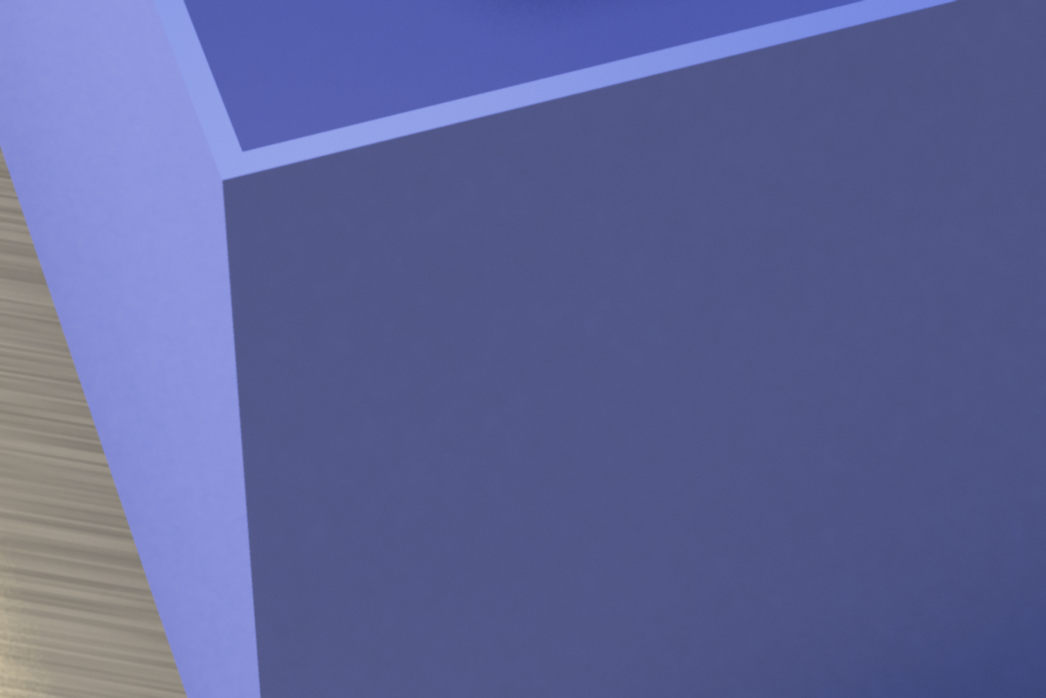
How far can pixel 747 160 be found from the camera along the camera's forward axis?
566mm

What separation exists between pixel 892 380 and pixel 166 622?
7.17 inches

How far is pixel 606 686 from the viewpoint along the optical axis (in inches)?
26.17

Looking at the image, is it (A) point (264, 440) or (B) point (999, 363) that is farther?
(B) point (999, 363)

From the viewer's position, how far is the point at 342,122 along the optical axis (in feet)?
2.713

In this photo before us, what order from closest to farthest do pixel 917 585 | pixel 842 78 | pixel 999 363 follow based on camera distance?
1. pixel 842 78
2. pixel 999 363
3. pixel 917 585

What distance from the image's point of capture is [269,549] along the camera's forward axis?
60.1 centimetres

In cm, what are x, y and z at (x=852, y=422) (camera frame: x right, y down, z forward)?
(5.3, 1.2, 62.7)

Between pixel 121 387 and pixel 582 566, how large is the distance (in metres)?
0.121

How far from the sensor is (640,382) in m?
0.600

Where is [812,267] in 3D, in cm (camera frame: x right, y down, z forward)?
(4.4, -1.2, 59.1)

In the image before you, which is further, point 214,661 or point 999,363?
point 214,661

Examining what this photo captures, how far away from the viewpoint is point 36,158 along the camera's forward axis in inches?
29.96

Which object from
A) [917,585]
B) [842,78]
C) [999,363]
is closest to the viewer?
[842,78]

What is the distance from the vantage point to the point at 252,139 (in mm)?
824

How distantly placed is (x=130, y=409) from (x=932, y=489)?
15.3 centimetres

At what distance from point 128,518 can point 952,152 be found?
0.239 m

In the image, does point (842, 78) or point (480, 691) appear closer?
point (842, 78)

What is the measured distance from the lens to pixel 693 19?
2.779ft

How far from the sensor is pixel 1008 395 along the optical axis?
63.7cm

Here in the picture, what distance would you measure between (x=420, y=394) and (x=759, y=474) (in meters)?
0.073

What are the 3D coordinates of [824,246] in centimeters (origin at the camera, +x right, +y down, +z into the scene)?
(4.6, -1.6, 58.8)

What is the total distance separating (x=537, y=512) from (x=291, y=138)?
224 mm
